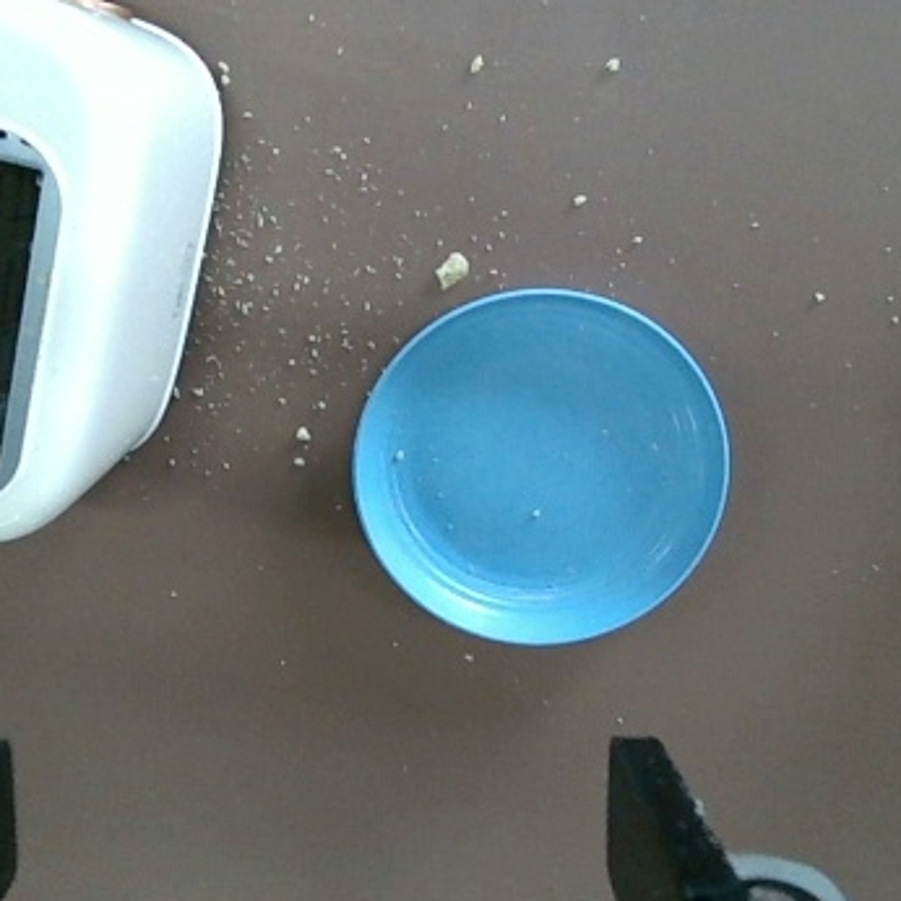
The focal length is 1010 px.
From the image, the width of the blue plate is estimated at 19.6 cm.
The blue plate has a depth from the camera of 55.0 cm.
